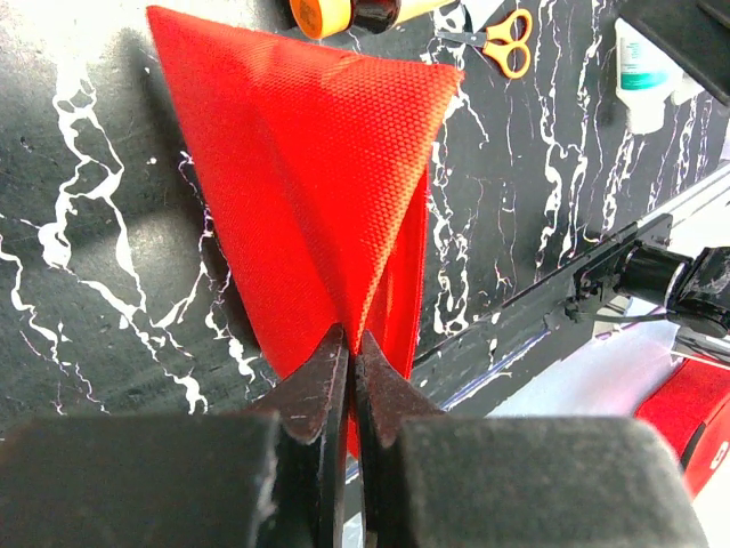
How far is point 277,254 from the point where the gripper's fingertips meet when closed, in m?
0.04

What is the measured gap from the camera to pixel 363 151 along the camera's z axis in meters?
0.10

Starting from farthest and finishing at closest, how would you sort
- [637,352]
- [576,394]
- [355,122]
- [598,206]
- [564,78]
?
1. [637,352]
2. [576,394]
3. [598,206]
4. [564,78]
5. [355,122]

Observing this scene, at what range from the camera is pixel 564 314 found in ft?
1.63

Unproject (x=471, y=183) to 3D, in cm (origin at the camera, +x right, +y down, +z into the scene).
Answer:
(8.7, -7.1, 34.0)

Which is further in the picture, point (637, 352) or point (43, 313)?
point (637, 352)

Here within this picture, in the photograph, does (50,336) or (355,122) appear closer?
(355,122)

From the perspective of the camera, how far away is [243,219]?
16.6 cm

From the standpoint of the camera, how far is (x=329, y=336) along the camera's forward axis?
0.424 feet

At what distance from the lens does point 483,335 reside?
0.42 metres

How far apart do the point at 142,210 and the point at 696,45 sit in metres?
0.29

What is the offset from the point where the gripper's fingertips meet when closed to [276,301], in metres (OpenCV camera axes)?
(-0.030, -0.009, 0.027)

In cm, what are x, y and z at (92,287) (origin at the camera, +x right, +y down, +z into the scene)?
(-12.7, 0.5, 21.3)

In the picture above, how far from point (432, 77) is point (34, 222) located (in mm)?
183

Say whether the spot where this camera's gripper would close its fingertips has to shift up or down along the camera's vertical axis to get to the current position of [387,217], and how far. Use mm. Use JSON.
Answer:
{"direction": "up", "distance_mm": 33}

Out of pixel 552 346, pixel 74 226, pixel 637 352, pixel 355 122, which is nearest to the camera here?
pixel 355 122

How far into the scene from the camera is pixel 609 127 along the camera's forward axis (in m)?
0.42

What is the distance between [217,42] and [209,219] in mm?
110

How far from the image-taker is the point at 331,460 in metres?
0.07

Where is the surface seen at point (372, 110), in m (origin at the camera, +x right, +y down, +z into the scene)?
(0.004, -0.038, 0.103)

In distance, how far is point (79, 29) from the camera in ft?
0.58

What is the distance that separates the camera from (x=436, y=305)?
14.30 inches

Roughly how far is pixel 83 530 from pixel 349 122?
0.10 meters

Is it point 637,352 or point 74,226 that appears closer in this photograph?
point 74,226

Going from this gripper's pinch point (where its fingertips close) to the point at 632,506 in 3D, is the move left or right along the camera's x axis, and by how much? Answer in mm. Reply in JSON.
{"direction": "right", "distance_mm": 20}

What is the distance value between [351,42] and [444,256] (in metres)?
0.17
